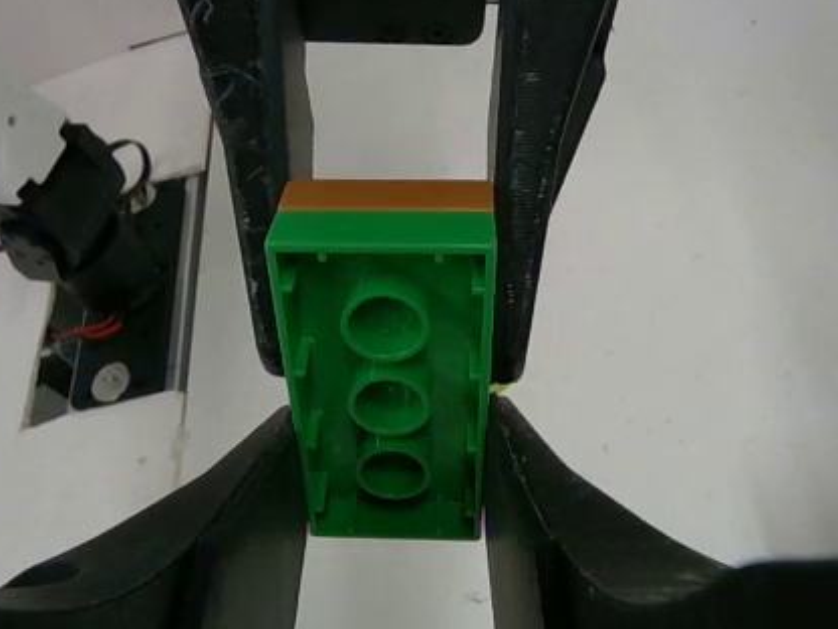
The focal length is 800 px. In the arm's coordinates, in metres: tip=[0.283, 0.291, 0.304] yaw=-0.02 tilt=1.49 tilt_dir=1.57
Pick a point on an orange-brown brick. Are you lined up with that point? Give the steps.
Orange-brown brick: pixel (385, 194)
Spot straight below the gripper: (397, 419)
Offset right in the image ≈ 0.012 m
Offset up in the image ≈ 0.015 m
Image right, in the arm's axes = (cos(yaw), sin(yaw)) = (cos(-0.02), sin(-0.02)) = (1.000, -0.020)
Image up, in the arm's axes = (-sin(yaw), cos(yaw)) = (0.020, 1.000)
Move = offset right * image right + offset up * image up = 0.012 * (1.000, -0.020) + 0.015 * (0.020, 1.000) = (0.012, 0.015) m
New position = tip + move = (0.283, 0.291) + (0.012, 0.015) = (0.295, 0.306) m
Distance to move = sqrt(0.012^2 + 0.015^2) = 0.019 m
Lined up (within 0.02 m)? 0.019 < 0.02, so yes
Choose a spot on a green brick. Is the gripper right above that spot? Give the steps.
Green brick: pixel (385, 394)
Spot straight below the gripper: (397, 419)
Offset right in the image ≈ 0.003 m
Offset up in the image ≈ -0.004 m
Image right, in the arm's axes = (cos(yaw), sin(yaw)) = (cos(-0.02), sin(-0.02)) = (1.000, -0.020)
Image up, in the arm's axes = (-sin(yaw), cos(yaw)) = (0.020, 1.000)
Move = offset right * image right + offset up * image up = 0.003 * (1.000, -0.020) + (-0.004) * (0.020, 1.000) = (0.003, -0.004) m
New position = tip + move = (0.283, 0.291) + (0.003, -0.004) = (0.286, 0.287) m
Distance to move = sqrt(0.003^2 + (-0.004)^2) = 0.005 m
Lined up (within 0.02 m)? 0.005 < 0.02, so yes
